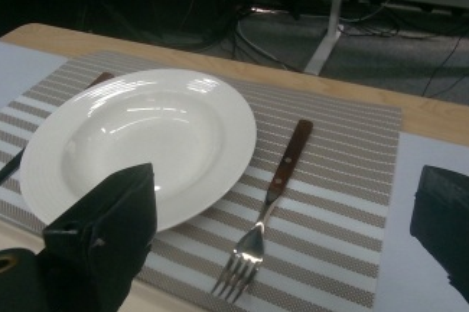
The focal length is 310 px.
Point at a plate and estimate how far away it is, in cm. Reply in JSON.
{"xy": [168, 117], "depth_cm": 34.1}
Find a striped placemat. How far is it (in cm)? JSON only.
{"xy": [309, 299], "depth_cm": 22.6}
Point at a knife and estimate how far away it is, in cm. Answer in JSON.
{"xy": [10, 166], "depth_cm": 31.6}
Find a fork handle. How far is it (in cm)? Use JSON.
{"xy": [302, 132], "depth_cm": 32.5}
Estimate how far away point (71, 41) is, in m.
0.517
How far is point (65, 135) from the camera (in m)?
0.306
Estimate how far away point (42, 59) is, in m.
0.449
